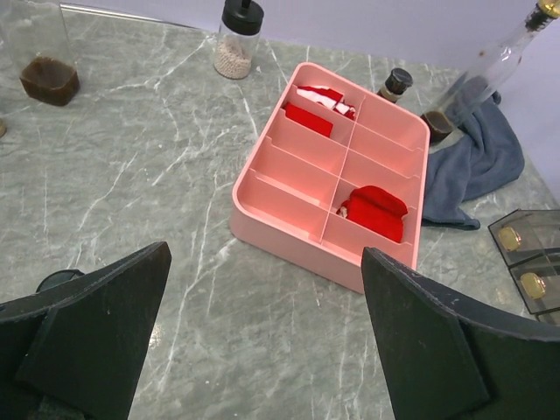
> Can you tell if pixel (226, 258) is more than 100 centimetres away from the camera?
no
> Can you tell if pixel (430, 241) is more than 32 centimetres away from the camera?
yes
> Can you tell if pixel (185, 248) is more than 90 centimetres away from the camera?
no
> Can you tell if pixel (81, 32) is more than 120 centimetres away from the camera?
no
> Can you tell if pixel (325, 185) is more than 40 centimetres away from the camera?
yes
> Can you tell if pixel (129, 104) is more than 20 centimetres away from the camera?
yes
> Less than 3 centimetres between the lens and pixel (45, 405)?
no
